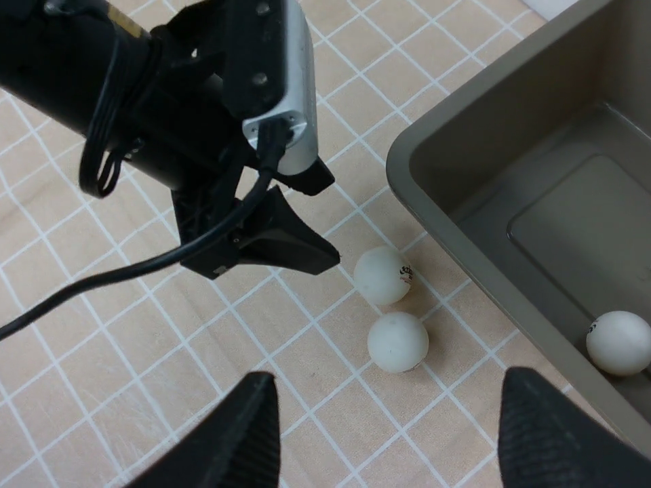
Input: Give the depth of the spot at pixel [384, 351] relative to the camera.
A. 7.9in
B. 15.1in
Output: B
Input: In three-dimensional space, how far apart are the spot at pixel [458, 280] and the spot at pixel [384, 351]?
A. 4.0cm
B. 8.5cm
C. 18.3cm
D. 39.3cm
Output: B
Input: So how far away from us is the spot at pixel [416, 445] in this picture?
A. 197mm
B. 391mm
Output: B
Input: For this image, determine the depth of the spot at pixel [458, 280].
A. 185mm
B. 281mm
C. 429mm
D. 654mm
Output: C
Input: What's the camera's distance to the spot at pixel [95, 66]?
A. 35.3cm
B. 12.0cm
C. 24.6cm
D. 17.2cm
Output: C
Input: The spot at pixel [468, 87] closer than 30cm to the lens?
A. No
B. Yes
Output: A
